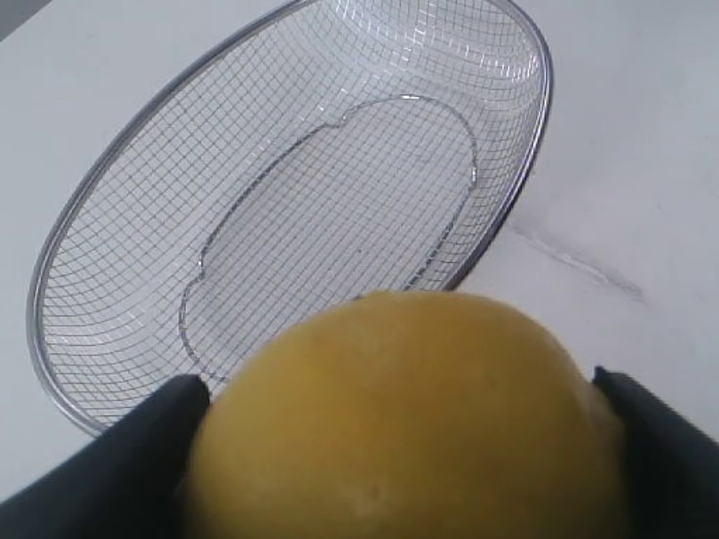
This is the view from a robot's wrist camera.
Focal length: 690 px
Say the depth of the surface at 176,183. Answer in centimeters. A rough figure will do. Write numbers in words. forty-two centimetres
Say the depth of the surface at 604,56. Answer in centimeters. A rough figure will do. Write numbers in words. forty-two centimetres
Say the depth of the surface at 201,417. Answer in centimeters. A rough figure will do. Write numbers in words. eleven centimetres
